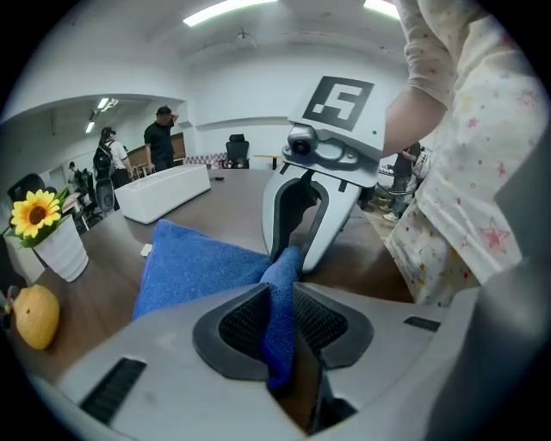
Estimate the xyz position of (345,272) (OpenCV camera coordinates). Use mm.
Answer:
(89, 69, 154)

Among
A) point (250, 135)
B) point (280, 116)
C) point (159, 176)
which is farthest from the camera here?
point (250, 135)

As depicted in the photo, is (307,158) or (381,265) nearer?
(307,158)

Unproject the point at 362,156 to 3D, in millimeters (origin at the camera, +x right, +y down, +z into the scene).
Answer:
(79, -60, 103)

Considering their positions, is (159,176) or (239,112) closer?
(159,176)

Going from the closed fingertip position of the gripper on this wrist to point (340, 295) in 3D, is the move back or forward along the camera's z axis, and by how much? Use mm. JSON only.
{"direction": "back", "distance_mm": 30}

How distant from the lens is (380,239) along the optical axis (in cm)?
21.1

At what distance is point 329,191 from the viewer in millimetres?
117

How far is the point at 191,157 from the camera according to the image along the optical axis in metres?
2.391

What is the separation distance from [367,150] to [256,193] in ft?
1.115

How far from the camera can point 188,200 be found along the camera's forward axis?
350 millimetres

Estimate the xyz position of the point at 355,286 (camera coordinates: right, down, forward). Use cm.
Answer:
(9.5, 8.1, 13.6)

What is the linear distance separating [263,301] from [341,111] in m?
0.175

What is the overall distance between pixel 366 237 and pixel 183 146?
4117mm

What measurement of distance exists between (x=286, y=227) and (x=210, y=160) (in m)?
2.857

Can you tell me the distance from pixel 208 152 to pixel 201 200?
3245 mm

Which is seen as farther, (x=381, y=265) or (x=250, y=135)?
(x=250, y=135)

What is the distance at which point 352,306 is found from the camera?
0.063 meters

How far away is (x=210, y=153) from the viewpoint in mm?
2528

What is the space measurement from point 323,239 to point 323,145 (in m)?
0.090

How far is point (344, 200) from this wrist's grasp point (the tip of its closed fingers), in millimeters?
89

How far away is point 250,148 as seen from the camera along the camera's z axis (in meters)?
2.613

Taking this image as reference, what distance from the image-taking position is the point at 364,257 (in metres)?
0.175

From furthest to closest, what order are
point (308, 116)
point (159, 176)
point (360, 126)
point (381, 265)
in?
point (159, 176) > point (381, 265) > point (308, 116) > point (360, 126)

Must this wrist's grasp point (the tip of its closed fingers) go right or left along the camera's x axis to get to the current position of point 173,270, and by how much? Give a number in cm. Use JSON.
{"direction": "left", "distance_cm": 14.6}

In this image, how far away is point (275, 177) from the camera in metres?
0.148

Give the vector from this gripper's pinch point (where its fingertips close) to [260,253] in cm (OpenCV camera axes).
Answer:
(-3.2, -0.8, 6.3)
